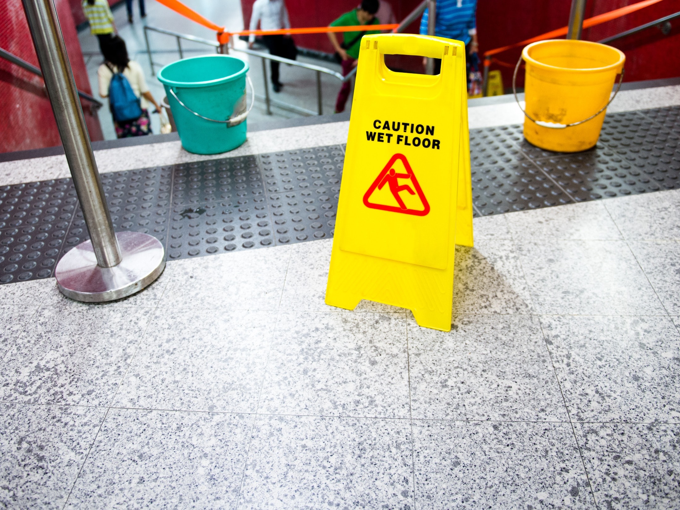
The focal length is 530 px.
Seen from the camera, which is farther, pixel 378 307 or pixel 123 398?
pixel 378 307

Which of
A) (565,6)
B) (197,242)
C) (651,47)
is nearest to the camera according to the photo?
(197,242)

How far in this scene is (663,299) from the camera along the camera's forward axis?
2.22 m

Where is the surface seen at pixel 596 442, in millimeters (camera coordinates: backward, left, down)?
(-1668, -798, 586)

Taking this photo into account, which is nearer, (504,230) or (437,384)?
(437,384)

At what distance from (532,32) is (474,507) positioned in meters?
6.72

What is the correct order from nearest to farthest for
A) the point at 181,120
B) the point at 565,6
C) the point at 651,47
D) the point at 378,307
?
the point at 378,307 < the point at 181,120 < the point at 651,47 < the point at 565,6

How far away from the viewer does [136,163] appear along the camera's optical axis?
3.43 meters

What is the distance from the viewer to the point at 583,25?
470 centimetres

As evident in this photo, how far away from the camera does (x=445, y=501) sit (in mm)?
1514

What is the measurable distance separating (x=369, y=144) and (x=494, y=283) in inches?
33.5

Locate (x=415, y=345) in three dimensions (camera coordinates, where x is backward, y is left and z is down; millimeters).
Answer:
(-2033, -289, 347)

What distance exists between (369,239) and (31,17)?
149cm

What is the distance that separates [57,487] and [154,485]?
30cm

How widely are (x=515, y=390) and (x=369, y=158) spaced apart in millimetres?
987

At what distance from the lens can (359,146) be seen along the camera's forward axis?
79.3 inches

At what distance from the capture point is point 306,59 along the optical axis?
390 inches

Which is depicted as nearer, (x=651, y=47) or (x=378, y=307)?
(x=378, y=307)

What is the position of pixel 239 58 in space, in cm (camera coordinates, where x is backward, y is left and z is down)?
(-357, 69, -134)

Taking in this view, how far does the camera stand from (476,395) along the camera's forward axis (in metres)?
1.82

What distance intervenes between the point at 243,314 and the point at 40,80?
16.0 ft

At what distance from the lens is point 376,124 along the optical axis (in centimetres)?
197

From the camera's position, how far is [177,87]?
10.6 feet
